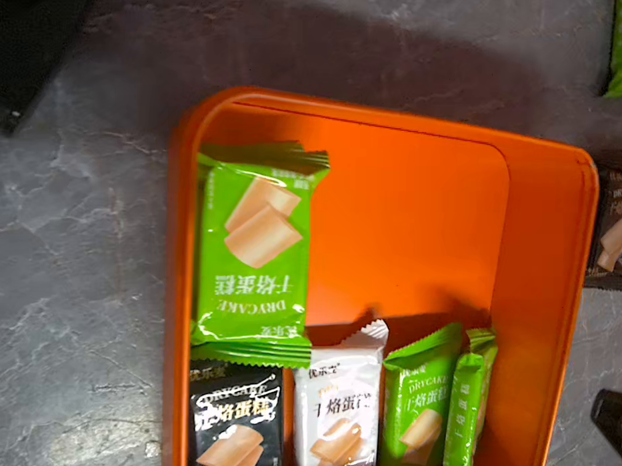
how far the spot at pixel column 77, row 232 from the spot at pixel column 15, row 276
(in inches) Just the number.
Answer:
1.0
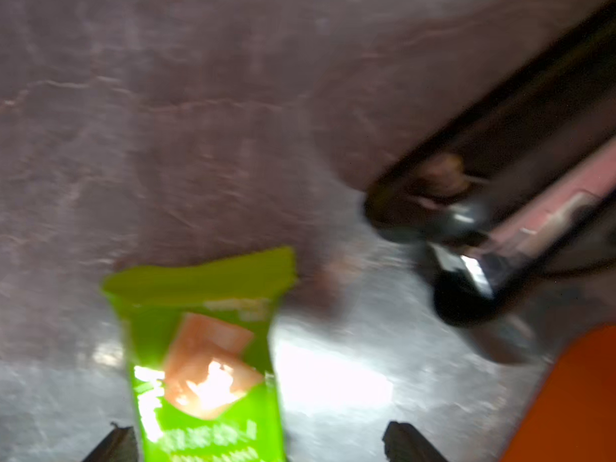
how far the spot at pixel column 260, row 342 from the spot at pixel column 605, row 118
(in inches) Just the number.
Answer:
3.8
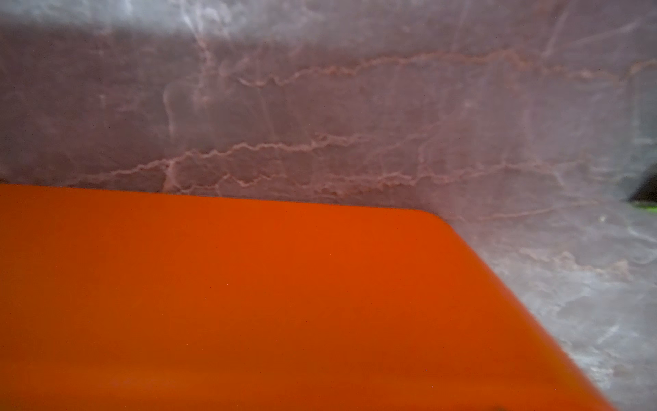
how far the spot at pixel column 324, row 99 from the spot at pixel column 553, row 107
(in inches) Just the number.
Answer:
2.6
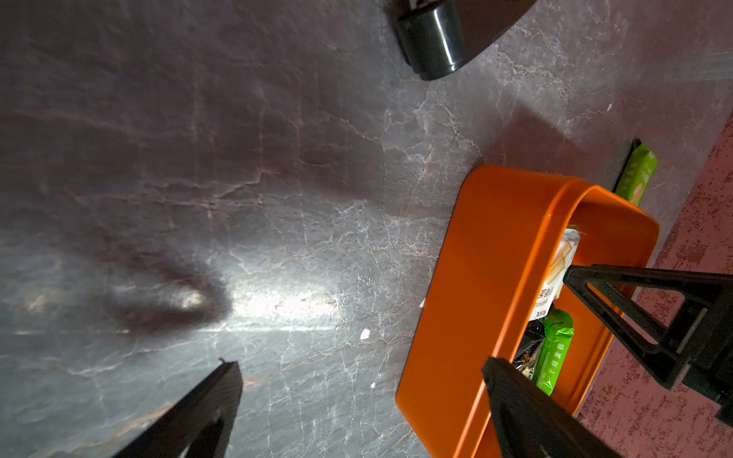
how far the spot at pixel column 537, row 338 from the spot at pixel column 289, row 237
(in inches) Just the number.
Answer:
8.3
